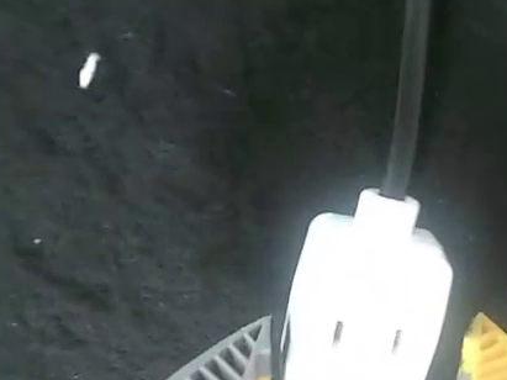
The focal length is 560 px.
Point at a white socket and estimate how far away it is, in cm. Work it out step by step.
Location: (364, 278)
Endpoints: (287, 308), (438, 339)
Size in pixels = √((438 - 287)² + (339 - 308)²) = 154 px
Real size ≈ 3.1 cm
Distance = focal length × real size / size in pixels = 560 × 3.1 / 154 = 11.3 cm
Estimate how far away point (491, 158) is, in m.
0.114
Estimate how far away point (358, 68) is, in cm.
10.6
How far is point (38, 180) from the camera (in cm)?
11.5
